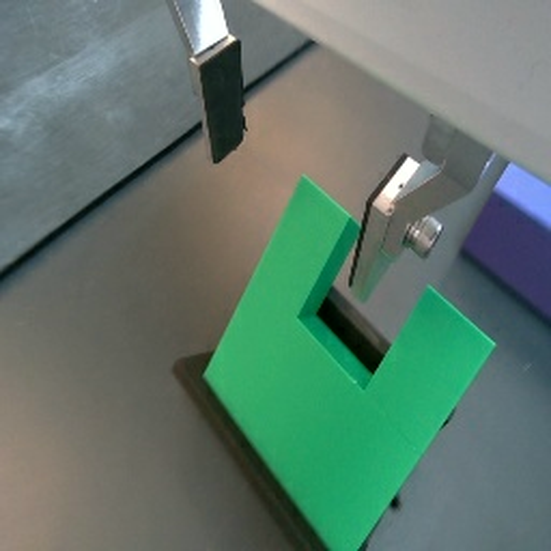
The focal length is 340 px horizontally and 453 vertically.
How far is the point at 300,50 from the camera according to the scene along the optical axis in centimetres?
38.0

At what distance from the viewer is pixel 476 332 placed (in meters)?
0.131

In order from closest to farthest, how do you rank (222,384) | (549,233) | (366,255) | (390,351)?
(366,255)
(390,351)
(222,384)
(549,233)

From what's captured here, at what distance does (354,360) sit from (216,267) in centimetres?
12.4

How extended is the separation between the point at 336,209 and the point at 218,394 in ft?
0.319

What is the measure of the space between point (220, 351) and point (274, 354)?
0.108 feet

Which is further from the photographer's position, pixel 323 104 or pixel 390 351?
pixel 323 104

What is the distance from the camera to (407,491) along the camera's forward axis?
192 mm

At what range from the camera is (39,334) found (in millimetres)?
233

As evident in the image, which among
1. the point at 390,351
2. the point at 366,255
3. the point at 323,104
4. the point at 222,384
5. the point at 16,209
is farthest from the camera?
the point at 323,104

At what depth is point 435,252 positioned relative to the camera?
263mm

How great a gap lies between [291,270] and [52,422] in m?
0.168

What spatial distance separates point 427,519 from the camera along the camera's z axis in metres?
0.186

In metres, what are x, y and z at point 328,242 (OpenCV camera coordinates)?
(0.028, -0.012, 0.159)

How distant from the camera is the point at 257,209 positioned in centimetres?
28.1

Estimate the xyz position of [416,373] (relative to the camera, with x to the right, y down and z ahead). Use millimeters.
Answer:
(62, 31, 140)

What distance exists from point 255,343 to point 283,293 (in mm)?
25

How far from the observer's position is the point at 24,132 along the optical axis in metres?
0.250

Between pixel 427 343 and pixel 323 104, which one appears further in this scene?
pixel 323 104

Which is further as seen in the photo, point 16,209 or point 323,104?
point 323,104

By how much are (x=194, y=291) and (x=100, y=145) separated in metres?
0.126

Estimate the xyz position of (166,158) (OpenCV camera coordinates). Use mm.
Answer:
(-94, -80, 306)

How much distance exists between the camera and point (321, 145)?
31.4 cm
